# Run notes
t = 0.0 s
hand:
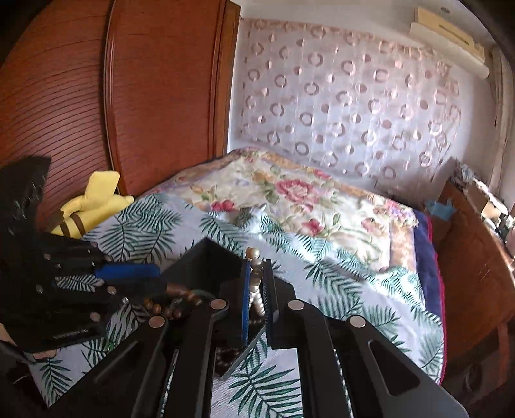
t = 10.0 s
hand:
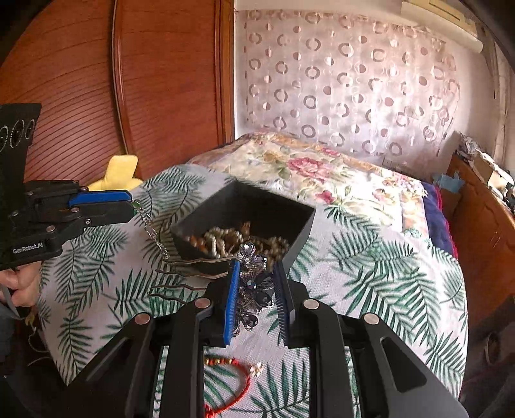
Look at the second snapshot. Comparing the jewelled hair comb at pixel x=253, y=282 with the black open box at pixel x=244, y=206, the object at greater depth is the black open box.
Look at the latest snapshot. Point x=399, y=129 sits 54.8 inches from the camera.
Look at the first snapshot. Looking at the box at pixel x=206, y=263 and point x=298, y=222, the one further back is point x=298, y=222.
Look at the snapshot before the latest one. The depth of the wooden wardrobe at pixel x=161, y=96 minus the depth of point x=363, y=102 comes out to -24.5 inches.
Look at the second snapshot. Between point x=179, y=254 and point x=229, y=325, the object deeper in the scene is point x=179, y=254.
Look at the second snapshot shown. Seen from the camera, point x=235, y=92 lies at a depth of 78.4 inches.
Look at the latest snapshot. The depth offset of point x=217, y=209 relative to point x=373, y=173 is -31.3 inches.
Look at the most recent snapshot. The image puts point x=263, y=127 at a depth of 82.9 inches.
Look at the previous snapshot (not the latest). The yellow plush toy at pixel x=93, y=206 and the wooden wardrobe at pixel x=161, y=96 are 25.2 inches apart.
